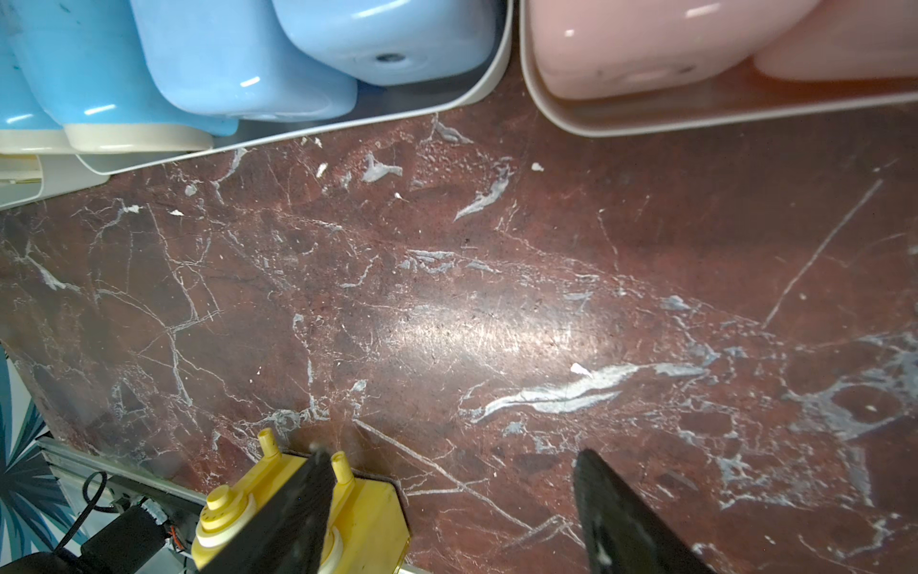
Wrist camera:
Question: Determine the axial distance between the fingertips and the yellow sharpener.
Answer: 6.2 cm

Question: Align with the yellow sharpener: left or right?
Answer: Left

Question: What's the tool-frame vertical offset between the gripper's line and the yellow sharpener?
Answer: Down by 15.7 cm

